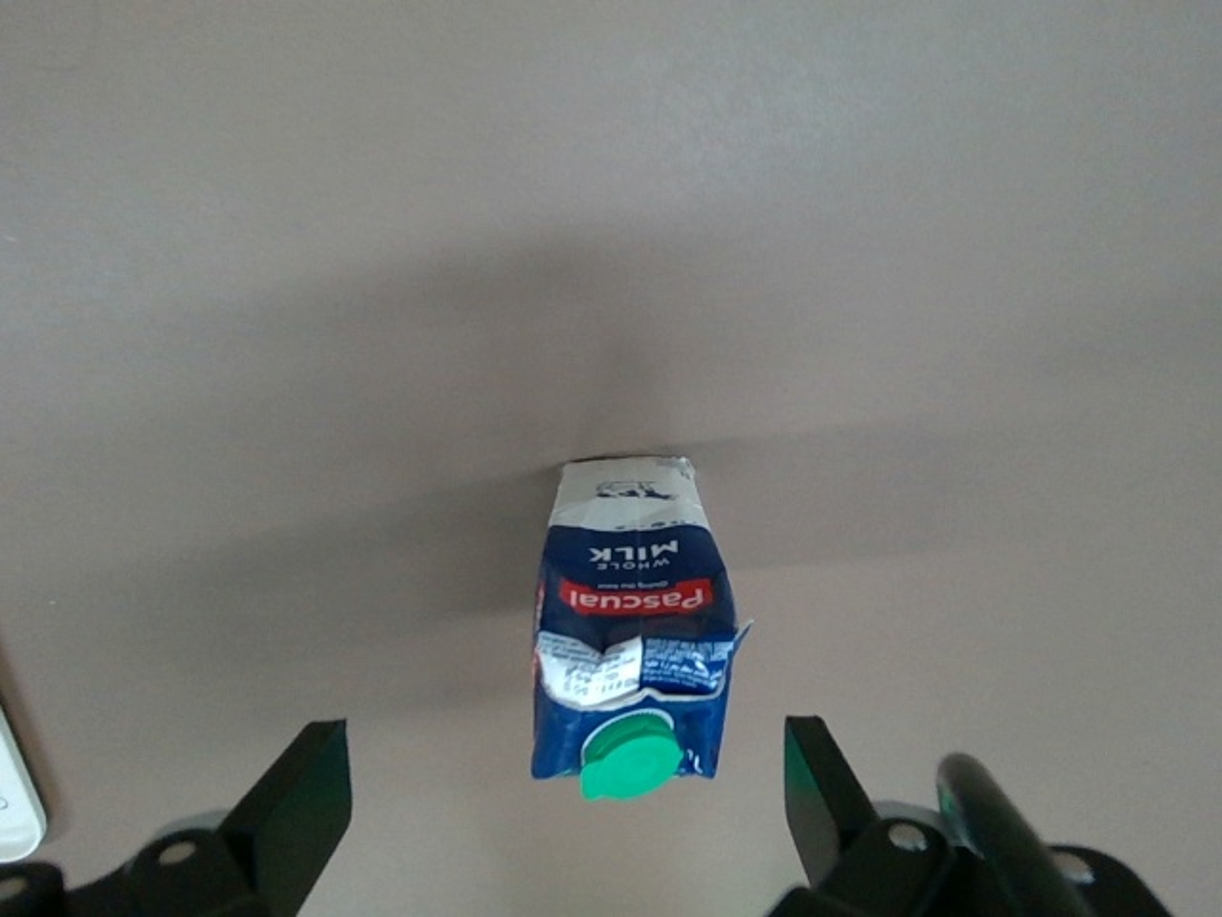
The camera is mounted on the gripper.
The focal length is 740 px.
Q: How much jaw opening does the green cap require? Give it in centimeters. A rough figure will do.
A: Roughly 3 cm
